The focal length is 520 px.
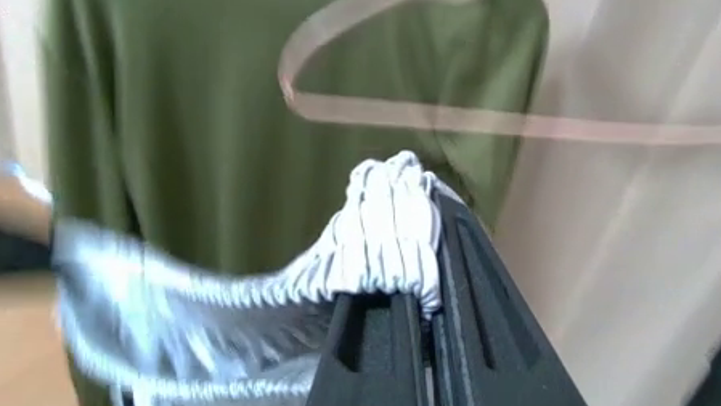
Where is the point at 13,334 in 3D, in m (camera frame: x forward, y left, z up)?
(1.112, 0.740, -0.282)

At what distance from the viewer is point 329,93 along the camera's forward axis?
0.513 metres

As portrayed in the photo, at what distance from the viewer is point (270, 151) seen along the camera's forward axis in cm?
52.7

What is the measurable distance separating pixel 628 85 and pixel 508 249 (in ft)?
0.801

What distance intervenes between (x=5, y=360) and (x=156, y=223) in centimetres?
79.0

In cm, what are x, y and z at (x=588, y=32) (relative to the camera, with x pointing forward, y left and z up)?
(51.4, -22.6, 16.8)

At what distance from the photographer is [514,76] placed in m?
0.520

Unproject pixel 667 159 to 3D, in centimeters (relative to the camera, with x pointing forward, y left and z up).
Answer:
(52.4, -31.6, 4.4)

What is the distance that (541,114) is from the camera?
57.0cm

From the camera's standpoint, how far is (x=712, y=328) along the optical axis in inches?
21.94

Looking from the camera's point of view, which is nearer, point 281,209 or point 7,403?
point 281,209

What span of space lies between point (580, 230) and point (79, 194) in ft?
1.764

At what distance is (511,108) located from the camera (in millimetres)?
527

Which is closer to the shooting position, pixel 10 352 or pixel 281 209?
pixel 281 209

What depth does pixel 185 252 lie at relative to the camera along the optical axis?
56.8 centimetres

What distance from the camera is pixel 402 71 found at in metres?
0.518

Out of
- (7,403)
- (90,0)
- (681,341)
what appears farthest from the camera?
(7,403)

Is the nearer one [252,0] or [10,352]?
[252,0]

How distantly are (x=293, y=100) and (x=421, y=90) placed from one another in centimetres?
12.9

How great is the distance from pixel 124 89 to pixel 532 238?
47.4cm

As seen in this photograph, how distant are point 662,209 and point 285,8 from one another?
0.435 metres

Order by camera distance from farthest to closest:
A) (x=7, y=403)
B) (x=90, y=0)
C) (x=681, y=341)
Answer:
(x=7, y=403) → (x=681, y=341) → (x=90, y=0)

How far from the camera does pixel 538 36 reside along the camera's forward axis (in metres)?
0.505
